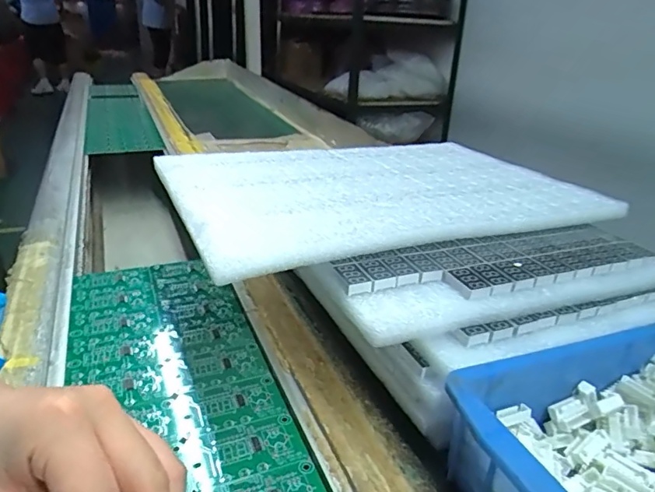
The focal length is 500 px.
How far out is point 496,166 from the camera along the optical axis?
459mm

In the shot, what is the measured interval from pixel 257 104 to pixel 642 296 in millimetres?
1140

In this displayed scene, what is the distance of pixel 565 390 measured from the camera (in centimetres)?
26.6

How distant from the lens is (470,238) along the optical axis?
31.7 centimetres

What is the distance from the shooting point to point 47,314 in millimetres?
370

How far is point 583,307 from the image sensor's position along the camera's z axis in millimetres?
285

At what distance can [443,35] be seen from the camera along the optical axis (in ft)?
7.528

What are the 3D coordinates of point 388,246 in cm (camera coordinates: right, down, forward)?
(3.6, 0.0, 29.1)

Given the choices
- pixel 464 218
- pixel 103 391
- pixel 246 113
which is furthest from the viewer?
pixel 246 113

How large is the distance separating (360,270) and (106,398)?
142 mm

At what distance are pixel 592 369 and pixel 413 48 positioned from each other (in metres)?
2.630

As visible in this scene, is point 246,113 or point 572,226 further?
point 246,113

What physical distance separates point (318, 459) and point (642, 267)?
0.748ft

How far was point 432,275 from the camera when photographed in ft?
0.933

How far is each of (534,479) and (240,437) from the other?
6.48 inches

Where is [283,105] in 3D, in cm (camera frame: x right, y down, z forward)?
(-10.5, -33.5, 118.3)

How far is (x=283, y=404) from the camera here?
30.8cm

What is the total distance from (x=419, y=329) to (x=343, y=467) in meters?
0.084

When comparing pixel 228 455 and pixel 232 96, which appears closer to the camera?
pixel 228 455

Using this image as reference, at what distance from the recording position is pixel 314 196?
1.158 ft

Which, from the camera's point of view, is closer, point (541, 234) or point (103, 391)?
point (103, 391)

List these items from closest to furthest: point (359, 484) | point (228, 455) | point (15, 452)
point (15, 452) → point (359, 484) → point (228, 455)

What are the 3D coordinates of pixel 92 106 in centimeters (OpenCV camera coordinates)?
(-57.8, -34.4, 122.1)
